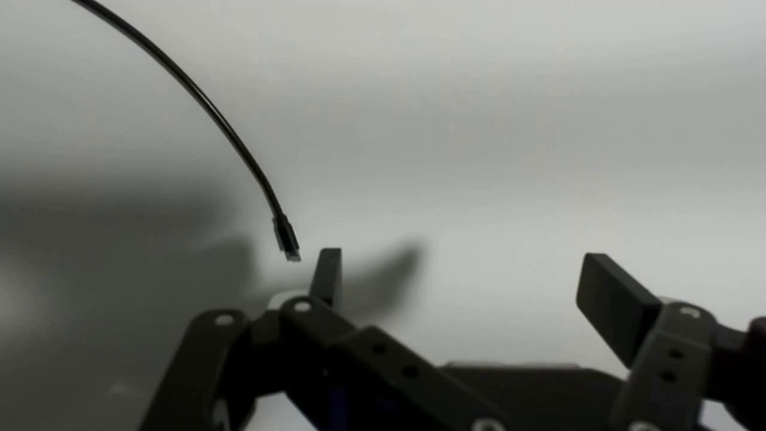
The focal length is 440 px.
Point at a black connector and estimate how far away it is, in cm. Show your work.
Position in the image: (283, 228)
Opposite edges: (279, 215), (294, 261)
Span in pixels = sqrt((294 - 279)^2 + (261 - 215)^2) = 48 px
Actual span ≈ 2.6 cm
Depth = focal length * actual span / span in pixels = 440 * 2.6 / 48 = 23.8 cm
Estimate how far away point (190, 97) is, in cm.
20.3
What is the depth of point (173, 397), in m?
0.083
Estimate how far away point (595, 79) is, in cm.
22.5
